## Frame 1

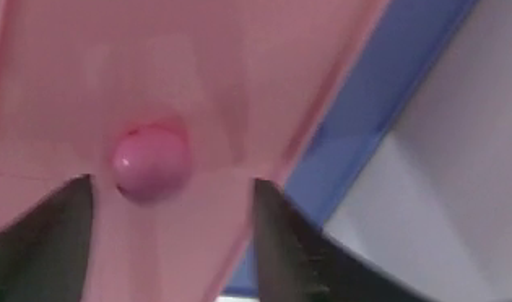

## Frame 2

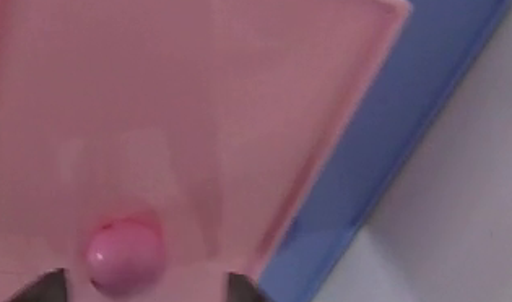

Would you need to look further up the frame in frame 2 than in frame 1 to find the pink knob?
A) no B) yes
A

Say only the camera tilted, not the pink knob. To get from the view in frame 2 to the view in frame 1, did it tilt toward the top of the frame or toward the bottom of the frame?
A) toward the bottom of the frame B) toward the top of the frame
A

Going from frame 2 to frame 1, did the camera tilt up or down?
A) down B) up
A

